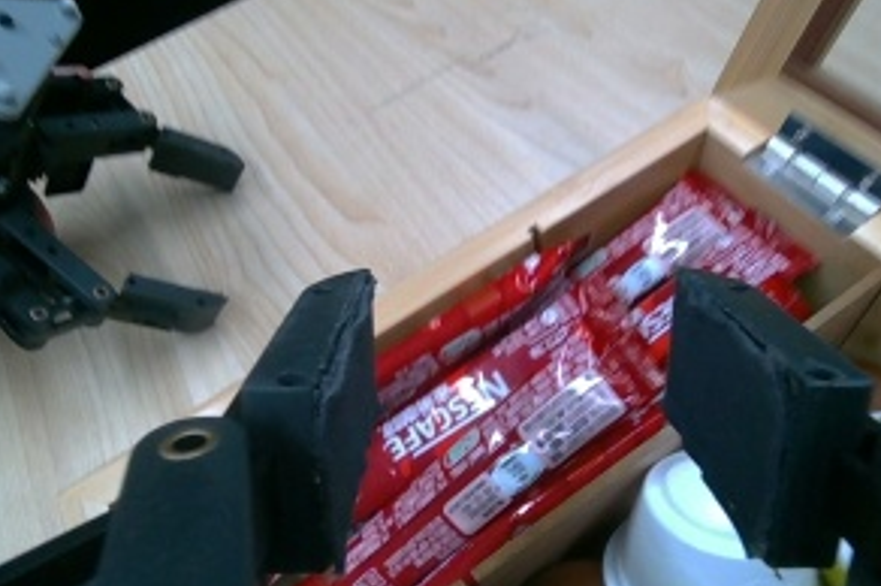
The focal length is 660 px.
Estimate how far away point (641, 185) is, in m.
0.210
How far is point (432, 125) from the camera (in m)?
0.333
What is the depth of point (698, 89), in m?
0.320
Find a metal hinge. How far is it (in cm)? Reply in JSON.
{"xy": [807, 164], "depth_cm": 19.6}
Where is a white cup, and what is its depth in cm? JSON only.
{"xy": [686, 584], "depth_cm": 14.6}
